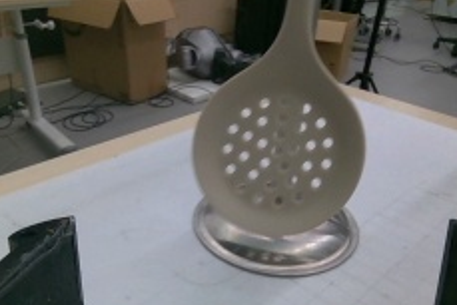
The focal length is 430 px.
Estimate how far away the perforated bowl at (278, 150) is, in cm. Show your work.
Actual span ≈ 9.0 cm
Opposite edges: (237, 76), (362, 162)
Span in the image = √((362 - 237)² + (162 - 76)²) = 152 px
Distance = focal length · actual span / span in the image = 430 · 9.0 / 152 = 25.5 cm
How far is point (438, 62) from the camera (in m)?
3.225
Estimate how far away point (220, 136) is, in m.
0.270
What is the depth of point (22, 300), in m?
0.069
